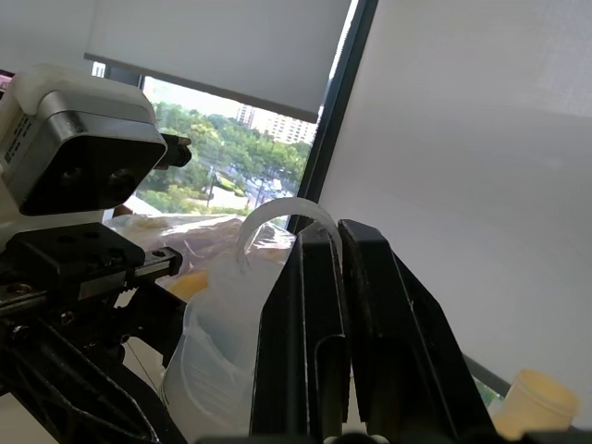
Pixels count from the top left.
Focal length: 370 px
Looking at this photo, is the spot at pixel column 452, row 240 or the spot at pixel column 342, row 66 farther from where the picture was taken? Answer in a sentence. Seen from the camera, of the spot at pixel column 452, row 240 and the spot at pixel column 342, row 66 the further one is the spot at pixel column 342, row 66.
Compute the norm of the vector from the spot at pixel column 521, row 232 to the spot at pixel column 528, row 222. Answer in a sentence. The direct distance between the spot at pixel column 521, row 232 and the spot at pixel column 528, row 222 works out to 0.7 inches.
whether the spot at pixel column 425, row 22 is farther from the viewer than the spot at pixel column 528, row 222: Yes
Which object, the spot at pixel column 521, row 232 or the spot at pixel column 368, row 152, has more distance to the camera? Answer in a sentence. Between the spot at pixel column 521, row 232 and the spot at pixel column 368, row 152, the one lying at greater depth is the spot at pixel column 368, row 152.
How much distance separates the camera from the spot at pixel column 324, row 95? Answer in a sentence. Along the camera's viewing axis, the spot at pixel column 324, row 95 is 34.7 inches out.
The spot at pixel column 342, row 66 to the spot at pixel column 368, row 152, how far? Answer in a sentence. The spot at pixel column 368, row 152 lies at a distance from the spot at pixel column 342, row 66 of about 8.0 inches.
